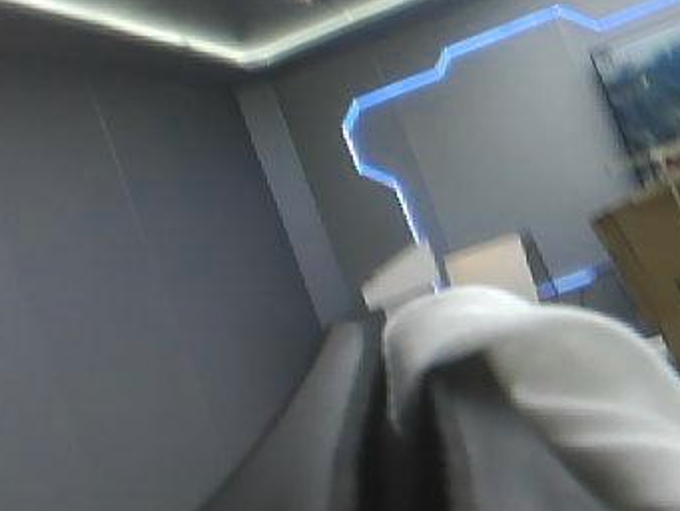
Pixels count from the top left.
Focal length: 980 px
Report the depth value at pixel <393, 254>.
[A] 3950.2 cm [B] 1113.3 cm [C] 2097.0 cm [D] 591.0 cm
[D] 591.0 cm
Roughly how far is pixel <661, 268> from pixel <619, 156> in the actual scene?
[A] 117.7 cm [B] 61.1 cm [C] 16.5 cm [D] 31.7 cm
[A] 117.7 cm
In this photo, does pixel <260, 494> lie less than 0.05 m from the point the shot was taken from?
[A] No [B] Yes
[A] No
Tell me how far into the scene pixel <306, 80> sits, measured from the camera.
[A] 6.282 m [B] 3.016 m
[A] 6.282 m
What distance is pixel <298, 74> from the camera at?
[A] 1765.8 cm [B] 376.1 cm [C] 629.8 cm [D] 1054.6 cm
[C] 629.8 cm
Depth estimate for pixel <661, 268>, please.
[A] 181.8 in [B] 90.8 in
[A] 181.8 in
